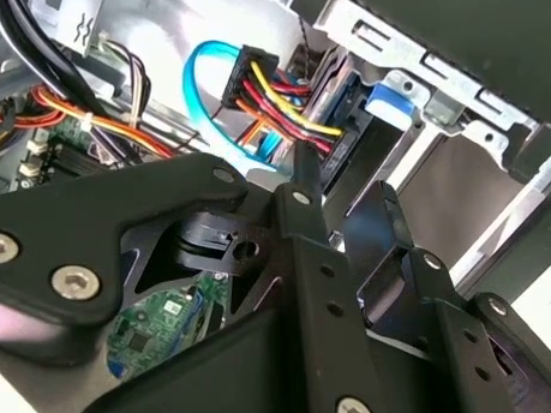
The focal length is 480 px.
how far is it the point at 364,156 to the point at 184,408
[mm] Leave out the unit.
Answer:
136
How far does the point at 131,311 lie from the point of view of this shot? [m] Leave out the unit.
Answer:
0.41
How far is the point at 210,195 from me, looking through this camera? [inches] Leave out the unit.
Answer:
4
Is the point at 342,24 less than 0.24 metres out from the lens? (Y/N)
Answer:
Y
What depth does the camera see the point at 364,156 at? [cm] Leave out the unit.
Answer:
18
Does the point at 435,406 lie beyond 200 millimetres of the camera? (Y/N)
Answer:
N
